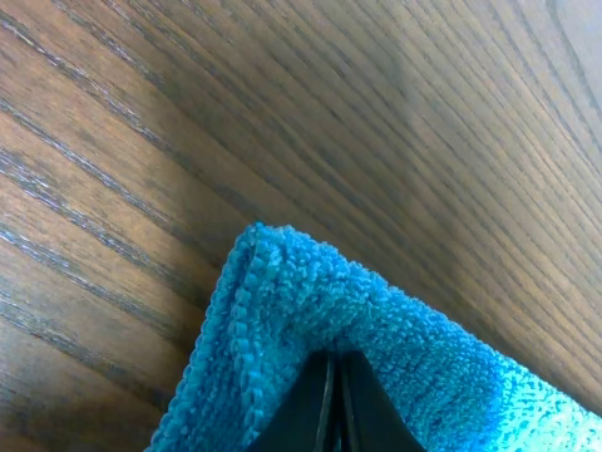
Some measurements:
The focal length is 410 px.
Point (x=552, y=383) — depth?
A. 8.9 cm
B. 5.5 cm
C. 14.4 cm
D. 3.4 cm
C. 14.4 cm
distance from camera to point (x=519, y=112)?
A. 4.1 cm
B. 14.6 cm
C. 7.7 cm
B. 14.6 cm
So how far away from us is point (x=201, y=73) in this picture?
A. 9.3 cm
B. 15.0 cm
A. 9.3 cm
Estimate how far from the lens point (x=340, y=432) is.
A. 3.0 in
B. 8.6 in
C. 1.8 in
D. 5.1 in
A. 3.0 in
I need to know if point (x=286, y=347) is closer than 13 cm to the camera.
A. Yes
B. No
A. Yes
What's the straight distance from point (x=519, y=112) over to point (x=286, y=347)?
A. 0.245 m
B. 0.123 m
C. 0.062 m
B. 0.123 m
